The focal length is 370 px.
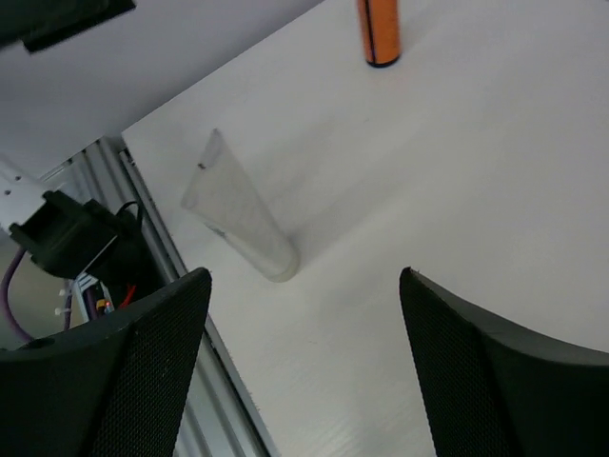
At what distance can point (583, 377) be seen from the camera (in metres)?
0.050

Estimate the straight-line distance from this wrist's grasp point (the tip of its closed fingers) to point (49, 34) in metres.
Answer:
0.177

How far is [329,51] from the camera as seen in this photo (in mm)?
629

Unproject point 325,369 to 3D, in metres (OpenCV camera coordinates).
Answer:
(0.017, 0.141, 0.377)

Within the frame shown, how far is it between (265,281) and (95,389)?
0.378 m

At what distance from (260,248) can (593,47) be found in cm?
50.8

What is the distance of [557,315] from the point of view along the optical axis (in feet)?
1.130

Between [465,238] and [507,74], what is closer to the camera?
[465,238]

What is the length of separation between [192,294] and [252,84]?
588 mm

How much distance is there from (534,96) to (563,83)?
0.040 metres

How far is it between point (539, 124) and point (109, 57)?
0.648 metres

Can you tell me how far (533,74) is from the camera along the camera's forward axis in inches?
19.25

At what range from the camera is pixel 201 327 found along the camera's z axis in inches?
5.42

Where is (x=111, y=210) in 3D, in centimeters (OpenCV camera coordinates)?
(-30.4, -3.1, 57.0)

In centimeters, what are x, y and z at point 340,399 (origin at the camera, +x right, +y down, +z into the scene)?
(3.0, 16.3, 36.0)

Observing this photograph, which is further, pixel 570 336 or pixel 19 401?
pixel 570 336

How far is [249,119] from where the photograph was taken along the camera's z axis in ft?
1.965

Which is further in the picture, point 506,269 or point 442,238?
point 442,238

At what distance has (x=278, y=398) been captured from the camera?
0.376 meters

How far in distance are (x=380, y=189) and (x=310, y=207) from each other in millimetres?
90

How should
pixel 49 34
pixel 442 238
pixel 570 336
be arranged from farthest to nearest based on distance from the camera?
pixel 442 238, pixel 570 336, pixel 49 34

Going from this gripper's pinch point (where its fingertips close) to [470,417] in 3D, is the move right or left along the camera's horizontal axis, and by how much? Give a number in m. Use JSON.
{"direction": "right", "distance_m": 0.039}

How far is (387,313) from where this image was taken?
389 millimetres

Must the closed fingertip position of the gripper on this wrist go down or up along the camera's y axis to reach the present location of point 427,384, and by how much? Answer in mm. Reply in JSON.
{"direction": "down", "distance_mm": 31}

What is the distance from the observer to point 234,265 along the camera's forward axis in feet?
1.538

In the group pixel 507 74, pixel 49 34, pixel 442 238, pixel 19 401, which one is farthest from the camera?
pixel 507 74

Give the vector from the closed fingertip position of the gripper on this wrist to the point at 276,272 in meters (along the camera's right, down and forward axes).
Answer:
(-0.035, 0.030, 0.271)
